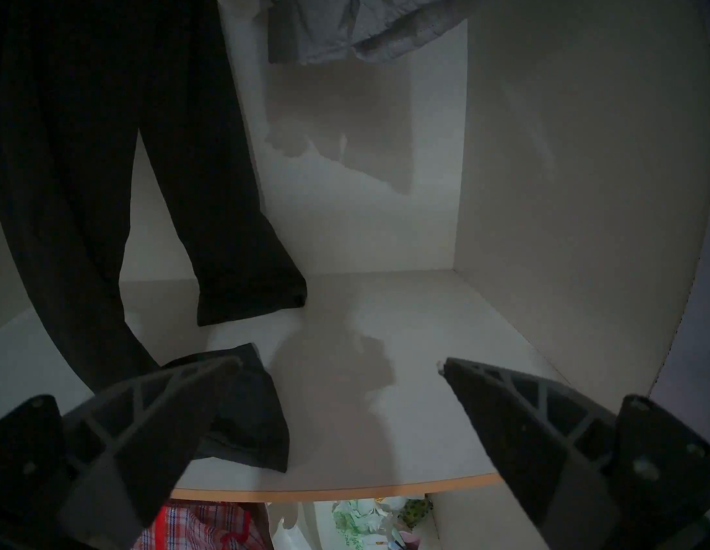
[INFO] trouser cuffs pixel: (250, 419)
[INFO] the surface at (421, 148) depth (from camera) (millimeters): 635
